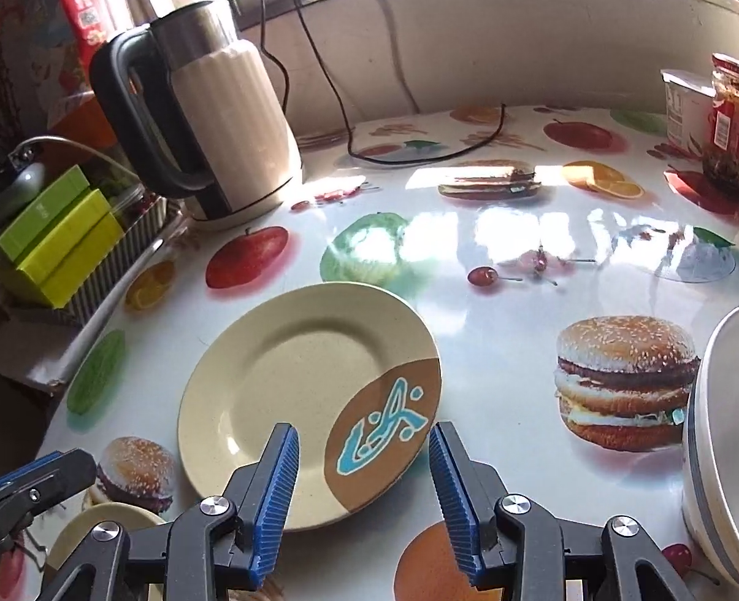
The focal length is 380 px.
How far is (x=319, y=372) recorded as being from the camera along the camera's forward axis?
0.201m

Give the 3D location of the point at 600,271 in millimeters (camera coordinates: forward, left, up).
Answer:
(210, -148, 21)

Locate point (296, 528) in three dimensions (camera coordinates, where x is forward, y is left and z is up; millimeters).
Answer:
(131, 30, -92)

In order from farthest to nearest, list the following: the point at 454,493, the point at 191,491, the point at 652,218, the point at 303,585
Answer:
the point at 652,218
the point at 191,491
the point at 303,585
the point at 454,493

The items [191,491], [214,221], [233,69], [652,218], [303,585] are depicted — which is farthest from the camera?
[214,221]

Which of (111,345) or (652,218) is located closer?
(652,218)

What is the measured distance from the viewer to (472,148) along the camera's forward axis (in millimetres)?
364

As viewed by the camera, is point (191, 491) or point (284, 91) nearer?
point (191, 491)

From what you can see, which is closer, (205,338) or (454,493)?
(454,493)

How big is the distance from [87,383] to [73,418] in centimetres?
3.7

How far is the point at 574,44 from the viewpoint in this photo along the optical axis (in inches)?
14.58

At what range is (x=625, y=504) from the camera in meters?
0.117

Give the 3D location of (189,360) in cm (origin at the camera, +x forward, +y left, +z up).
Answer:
(24.8, 12.9, -4.1)

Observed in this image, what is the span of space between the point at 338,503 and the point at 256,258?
0.230m

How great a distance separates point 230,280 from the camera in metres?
0.302

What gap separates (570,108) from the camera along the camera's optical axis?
0.412m

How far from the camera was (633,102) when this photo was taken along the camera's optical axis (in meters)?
0.391

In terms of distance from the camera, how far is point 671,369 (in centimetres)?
15.1

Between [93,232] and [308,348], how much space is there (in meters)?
0.376

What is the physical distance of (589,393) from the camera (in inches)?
6.26

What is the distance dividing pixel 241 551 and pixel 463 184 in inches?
12.43

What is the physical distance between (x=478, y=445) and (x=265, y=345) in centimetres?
13.7

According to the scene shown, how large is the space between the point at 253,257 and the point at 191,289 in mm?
65
